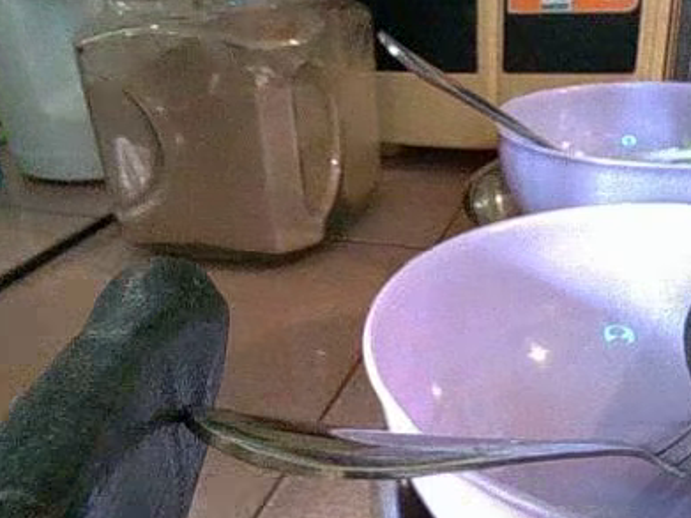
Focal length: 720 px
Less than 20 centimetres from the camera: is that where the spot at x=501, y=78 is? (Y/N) N
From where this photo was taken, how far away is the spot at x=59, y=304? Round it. 33 centimetres
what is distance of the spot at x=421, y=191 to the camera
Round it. 41 centimetres
